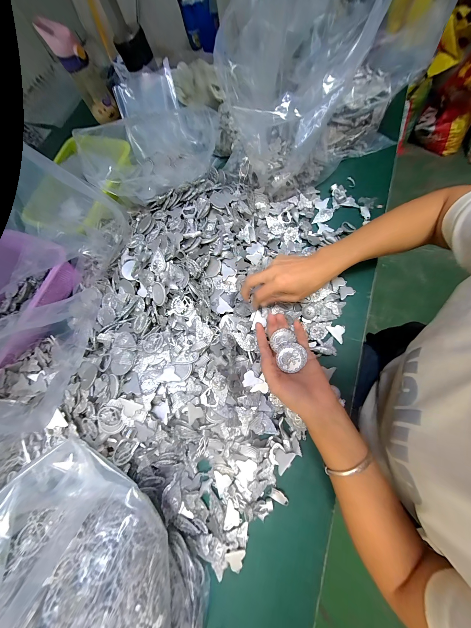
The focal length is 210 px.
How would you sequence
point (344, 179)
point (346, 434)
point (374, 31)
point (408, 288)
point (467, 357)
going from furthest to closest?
1. point (408, 288)
2. point (344, 179)
3. point (374, 31)
4. point (346, 434)
5. point (467, 357)

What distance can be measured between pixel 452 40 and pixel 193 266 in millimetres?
1757

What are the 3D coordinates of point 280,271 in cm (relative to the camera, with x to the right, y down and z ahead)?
(6.5, -6.0, 30.2)

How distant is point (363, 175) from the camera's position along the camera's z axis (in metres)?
0.452

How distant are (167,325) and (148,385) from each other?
0.097m

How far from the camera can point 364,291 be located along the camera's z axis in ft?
1.241

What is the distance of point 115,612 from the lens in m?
0.207

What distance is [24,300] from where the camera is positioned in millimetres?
487

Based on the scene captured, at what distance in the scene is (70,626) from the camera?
19.8 centimetres

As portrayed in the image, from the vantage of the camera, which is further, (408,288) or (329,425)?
(408,288)

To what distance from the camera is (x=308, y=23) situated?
35.5 cm

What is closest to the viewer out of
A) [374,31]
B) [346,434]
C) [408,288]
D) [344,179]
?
[346,434]

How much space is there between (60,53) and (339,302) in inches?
33.90

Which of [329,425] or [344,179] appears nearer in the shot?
[329,425]

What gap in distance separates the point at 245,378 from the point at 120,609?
26.5 cm

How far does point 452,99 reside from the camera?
1.051 m

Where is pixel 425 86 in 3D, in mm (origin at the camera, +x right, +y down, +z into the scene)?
(984, -1178, 1101)

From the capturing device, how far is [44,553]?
24.4 centimetres

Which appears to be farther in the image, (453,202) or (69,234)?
(69,234)

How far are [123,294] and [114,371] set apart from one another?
141 millimetres

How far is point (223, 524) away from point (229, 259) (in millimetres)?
415

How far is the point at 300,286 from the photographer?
30.4 centimetres

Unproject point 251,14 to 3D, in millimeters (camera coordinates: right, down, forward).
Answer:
(28, -526, 373)
